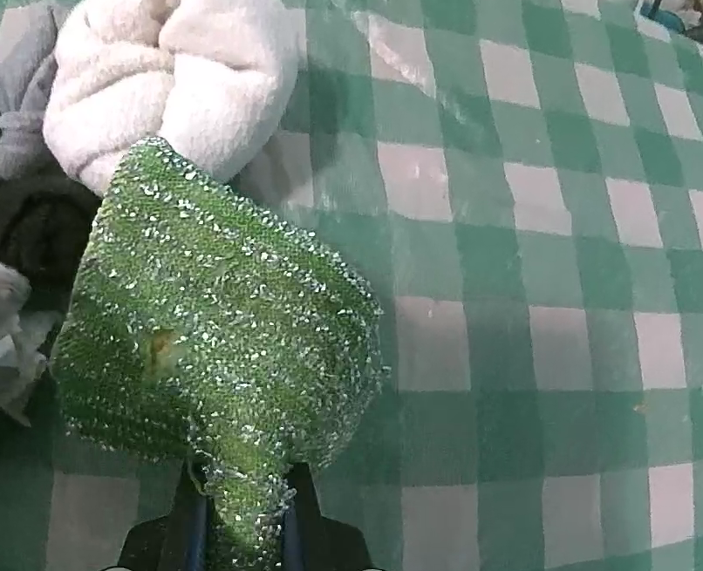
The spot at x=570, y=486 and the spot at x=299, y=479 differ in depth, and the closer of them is the spot at x=299, y=479.
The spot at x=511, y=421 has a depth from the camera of 19.7 cm.
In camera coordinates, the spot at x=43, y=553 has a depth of 13.6 cm.
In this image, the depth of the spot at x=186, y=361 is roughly 10.6 cm.
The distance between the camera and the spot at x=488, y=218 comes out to 22.5 cm.
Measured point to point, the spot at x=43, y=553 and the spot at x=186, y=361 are 9.9 cm apart.
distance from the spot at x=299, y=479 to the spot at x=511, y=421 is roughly 12.3 cm
